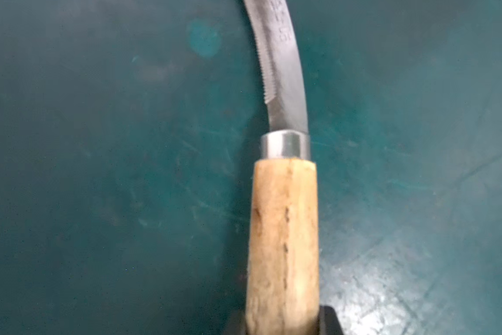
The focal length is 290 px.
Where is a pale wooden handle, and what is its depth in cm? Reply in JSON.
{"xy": [281, 305], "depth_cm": 7.6}
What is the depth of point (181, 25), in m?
0.107
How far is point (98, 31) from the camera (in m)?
0.102
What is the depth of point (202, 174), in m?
0.101
